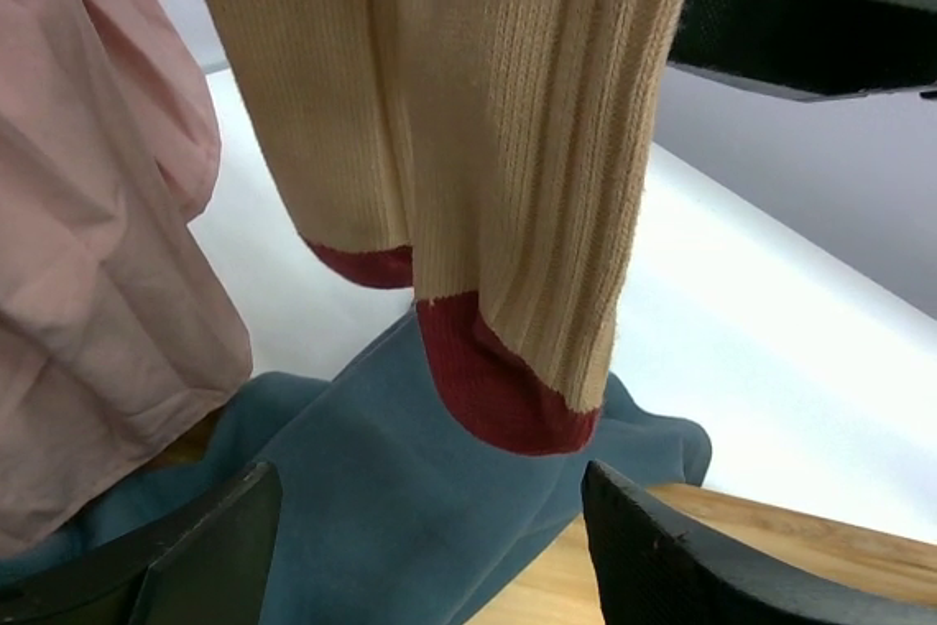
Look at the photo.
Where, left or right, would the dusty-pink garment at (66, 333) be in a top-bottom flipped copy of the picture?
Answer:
left
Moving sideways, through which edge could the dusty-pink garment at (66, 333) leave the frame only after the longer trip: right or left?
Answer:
right
